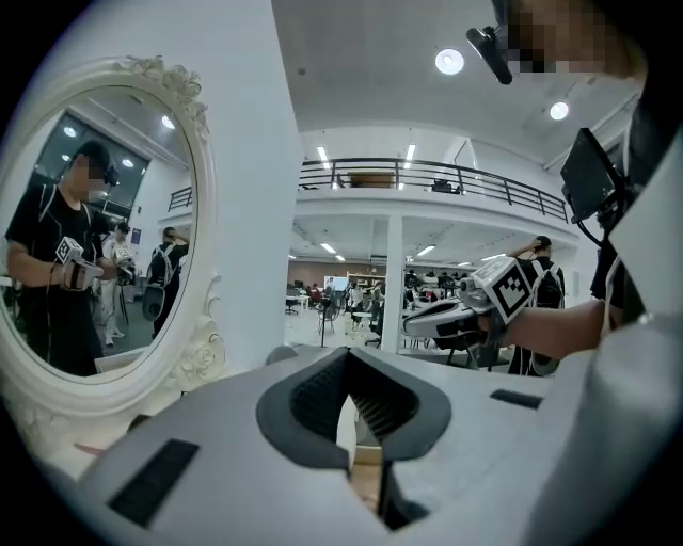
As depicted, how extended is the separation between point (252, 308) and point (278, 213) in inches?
18.41

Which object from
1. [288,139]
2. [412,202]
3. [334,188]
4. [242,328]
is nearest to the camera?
[242,328]

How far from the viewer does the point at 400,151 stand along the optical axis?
410.3 cm

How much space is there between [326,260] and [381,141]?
4.26 meters

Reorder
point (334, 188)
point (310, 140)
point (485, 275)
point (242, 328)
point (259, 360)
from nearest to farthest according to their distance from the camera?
point (485, 275) → point (242, 328) → point (259, 360) → point (334, 188) → point (310, 140)

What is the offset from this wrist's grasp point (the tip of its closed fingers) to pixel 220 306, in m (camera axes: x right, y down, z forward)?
(-0.379, 0.058, 0.303)

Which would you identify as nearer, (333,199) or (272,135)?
(272,135)

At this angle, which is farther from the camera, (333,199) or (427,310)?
(333,199)

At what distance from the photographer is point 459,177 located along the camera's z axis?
8.616 ft

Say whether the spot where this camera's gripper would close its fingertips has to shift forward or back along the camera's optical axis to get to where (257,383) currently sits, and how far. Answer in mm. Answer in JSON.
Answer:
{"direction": "back", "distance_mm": 49}

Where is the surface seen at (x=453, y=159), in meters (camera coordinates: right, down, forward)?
(3.225, -3.263, 3.654)

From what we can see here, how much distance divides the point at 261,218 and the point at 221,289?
34.0cm

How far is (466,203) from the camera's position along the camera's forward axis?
2.41 m

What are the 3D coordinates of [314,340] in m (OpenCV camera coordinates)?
(-0.617, 1.506, 3.230)

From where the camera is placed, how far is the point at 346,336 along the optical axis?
3780mm

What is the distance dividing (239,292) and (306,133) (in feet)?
16.90

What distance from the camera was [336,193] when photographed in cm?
274.0

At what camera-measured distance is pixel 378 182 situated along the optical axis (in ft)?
9.22

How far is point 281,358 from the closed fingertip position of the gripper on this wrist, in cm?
87.2

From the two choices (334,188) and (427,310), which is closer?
(427,310)

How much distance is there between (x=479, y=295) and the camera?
190 millimetres

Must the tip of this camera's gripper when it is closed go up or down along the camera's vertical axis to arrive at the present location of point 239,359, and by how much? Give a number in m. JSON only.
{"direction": "down", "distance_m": 0.284}

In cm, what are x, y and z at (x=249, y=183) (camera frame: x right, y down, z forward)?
(-34.0, -31.1, 49.4)

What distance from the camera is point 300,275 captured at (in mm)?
5758

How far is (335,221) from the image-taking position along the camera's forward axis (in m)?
3.26

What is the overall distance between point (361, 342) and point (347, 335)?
507 mm

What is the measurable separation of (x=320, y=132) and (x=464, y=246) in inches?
205.56
